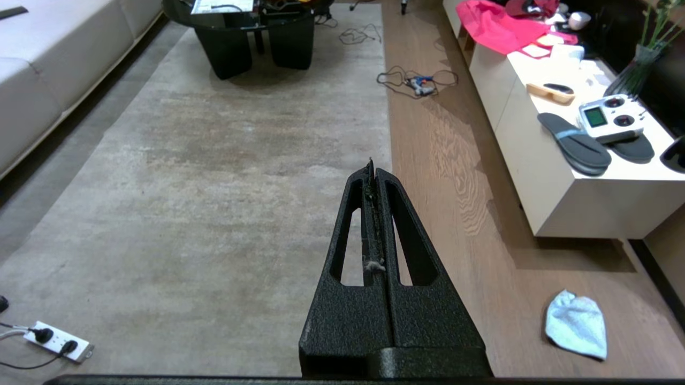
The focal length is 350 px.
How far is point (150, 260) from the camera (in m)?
1.262
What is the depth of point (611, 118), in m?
1.059
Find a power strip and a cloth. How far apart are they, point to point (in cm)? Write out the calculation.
Power strip: pixel (56, 339), depth ≈ 104.8 cm
Cloth: pixel (576, 323), depth ≈ 107.9 cm
Offset across the image ≈ 160.4 cm
Depth offset = 107.9 − 104.8 = 3.1 cm
Total distance = √(offset across the image² + depth offset²) = √(160.4² + 3.1²) = 160.4 cm
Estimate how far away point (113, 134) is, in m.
1.728
